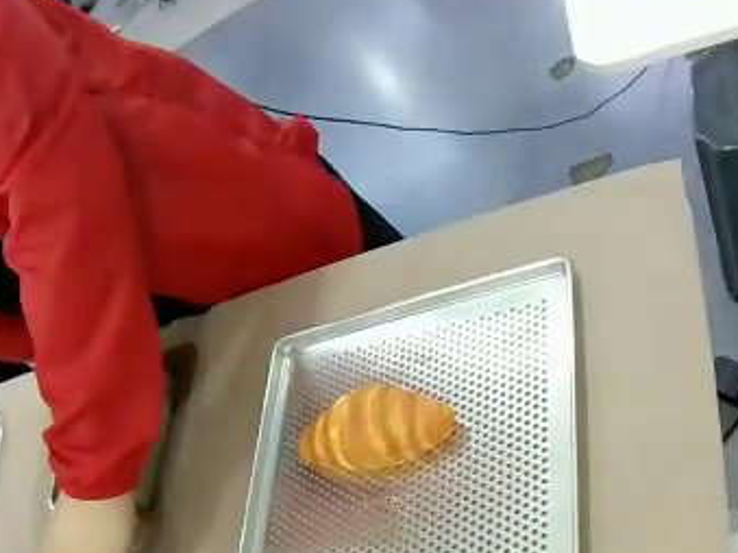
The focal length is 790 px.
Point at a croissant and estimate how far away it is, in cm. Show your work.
Location: (382, 427)
Edge pixels: (364, 386), (385, 468)
Size in the image = √((385 − 364)² + (468 − 386)²) = 85 px
Physical size ≈ 6.7 cm
Distance = focal length × physical size ÷ size in the image = 790 × 6.7 ÷ 85 = 62.3 cm
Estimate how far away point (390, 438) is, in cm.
60.0
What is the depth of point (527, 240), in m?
0.661
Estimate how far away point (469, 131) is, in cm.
218.2
